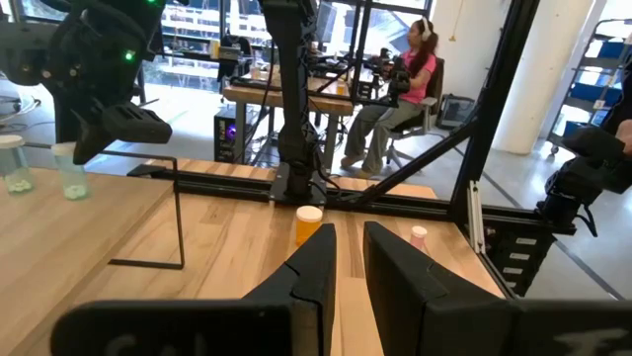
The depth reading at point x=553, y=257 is 227 centimeters.
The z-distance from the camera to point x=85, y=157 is 33 centimeters.
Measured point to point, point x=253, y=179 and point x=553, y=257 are 244 centimeters apart.
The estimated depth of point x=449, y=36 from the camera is 427 centimeters.
